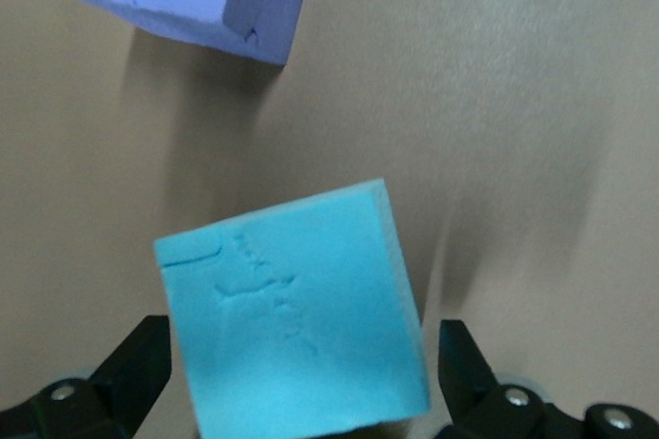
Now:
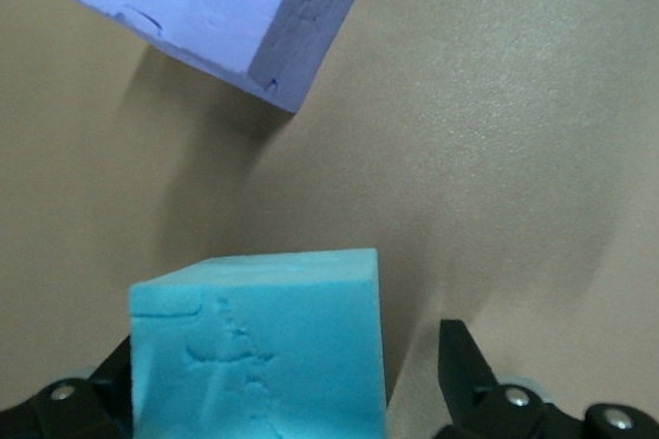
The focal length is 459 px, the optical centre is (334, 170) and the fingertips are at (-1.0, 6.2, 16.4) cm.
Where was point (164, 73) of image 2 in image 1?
[155, 54]
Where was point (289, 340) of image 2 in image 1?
[306, 260]
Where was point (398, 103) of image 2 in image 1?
[380, 35]
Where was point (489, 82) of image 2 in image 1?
out of view
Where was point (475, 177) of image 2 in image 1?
[466, 91]
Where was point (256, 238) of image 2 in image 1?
[269, 190]
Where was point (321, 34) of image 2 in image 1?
out of view
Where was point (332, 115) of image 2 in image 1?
[319, 58]
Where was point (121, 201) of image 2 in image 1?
[137, 182]
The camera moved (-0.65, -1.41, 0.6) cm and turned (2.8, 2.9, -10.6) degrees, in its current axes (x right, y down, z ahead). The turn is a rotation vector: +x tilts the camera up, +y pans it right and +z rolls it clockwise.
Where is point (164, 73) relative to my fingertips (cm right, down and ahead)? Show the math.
In image 1: (155, 54)
Lens distortion: small
Corrected for the turn = (155, 54) rotated by (-2.8, -2.9, 10.6) degrees = (153, 42)
Shift in y = 42 - 73 = -31 px
Pixels from centre = 42 - 170 = -128 px
Depth = (focal length * move down - pixels from centre * move ahead) / shift = (459 * (-1.41) - (-128) * 0.6) / (-31) = (-647.19 - (-76.8)) / (-31) = -570.39 / (-31) = 18.4 cm
Right of the camera = (x - centre x) * depth / focal length = (164 - 334) * 18.4 / 459 = -6.8 cm
Down from the camera = (y - centre y) * depth / focal length = (73 - 170) * 18.4 / 459 = -3.9 cm
Offset = (right, down, depth) - fingertips = (-6.8, -3.9, 18.4) - (-1.0, 6.2, 16.4) = (-5.8, -10.1, 2.0) cm
Would the fingertips close on that exact spot? no
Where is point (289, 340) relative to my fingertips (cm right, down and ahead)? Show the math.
In image 1: (306, 260)
Lens distortion: small
Corrected for the turn = (306, 260) rotated by (-2.8, -2.9, 10.6) degrees = (264, 275)
Shift in y = 275 - 340 = -65 px
Pixels from centre = 275 - 170 = 105 px
Depth = (focal length * move down - pixels from centre * move ahead) / shift = (459 * (-1.41) - 105 * 0.6) / (-65) = (-647.19 - 63) / (-65) = -710.19 / (-65) = 10.9 cm
Right of the camera = (x - centre x) * depth / focal length = (289 - 334) * 10.9 / 459 = -1.1 cm
Down from the camera = (y - centre y) * depth / focal length = (340 - 170) * 10.9 / 459 = 4.0 cm
Offset = (right, down, depth) - fingertips = (-1.1, 4.0, 10.9) - (-1.0, 6.2, 16.4) = (-0.1, -2.2, -5.5) cm
Would the fingertips close on that exact spot? no
